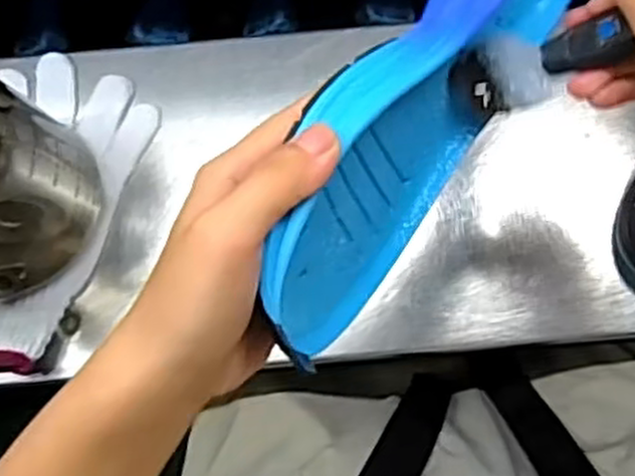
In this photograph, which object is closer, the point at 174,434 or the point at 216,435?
the point at 174,434

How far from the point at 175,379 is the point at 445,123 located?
0.16m

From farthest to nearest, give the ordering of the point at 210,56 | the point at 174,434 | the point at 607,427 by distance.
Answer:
the point at 210,56, the point at 607,427, the point at 174,434

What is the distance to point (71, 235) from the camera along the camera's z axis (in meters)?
0.56

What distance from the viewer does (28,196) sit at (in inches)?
19.15

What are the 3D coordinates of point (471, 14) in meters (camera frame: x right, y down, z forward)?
(0.063, -0.092, 0.304)

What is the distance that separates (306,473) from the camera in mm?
490

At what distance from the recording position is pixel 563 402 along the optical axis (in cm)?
55.3

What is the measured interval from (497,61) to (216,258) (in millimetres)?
150

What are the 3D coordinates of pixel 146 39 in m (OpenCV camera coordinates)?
(-0.140, -0.165, 0.643)

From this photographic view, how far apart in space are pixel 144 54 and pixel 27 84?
86 mm

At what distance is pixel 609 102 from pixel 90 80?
1.392ft

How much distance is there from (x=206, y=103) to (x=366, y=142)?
29.0 centimetres

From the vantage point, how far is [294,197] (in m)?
0.26

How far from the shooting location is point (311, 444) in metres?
0.55

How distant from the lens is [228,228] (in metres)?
0.26

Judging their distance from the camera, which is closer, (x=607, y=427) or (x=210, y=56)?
(x=607, y=427)

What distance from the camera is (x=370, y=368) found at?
623 millimetres

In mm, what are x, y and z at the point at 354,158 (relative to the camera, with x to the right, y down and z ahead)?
(15, -33, 309)

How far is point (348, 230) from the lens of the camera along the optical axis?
320 millimetres

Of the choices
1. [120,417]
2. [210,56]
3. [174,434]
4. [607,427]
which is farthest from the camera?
[210,56]

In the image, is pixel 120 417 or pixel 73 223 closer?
pixel 120 417

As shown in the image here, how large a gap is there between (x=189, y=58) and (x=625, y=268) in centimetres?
35.0
